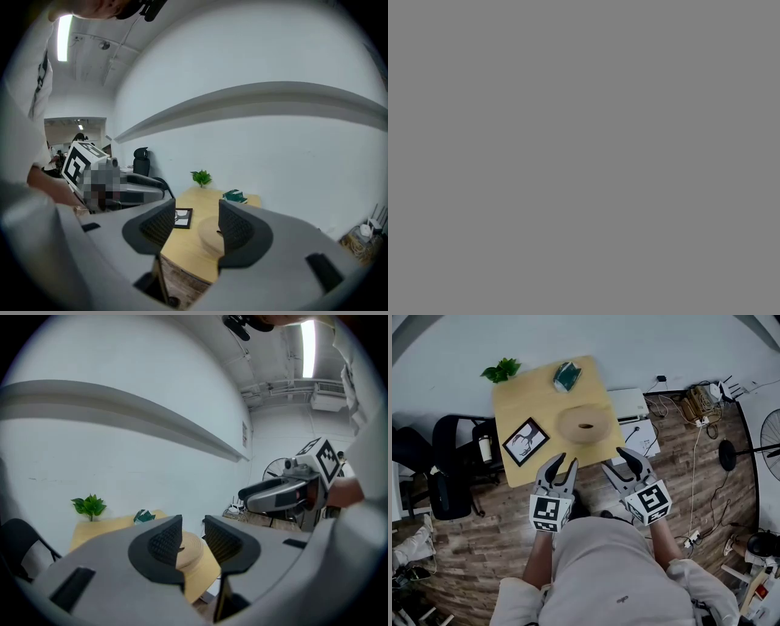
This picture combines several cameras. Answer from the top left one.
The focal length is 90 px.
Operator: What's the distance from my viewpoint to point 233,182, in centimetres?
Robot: 70.2 cm
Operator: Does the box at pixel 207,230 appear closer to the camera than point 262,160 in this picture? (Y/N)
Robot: Y
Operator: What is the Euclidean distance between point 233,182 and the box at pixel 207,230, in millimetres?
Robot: 470 mm
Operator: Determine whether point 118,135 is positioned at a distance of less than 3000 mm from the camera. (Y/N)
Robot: Y
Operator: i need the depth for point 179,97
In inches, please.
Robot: 27.1 in
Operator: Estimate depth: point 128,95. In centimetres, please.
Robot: 133.9 cm
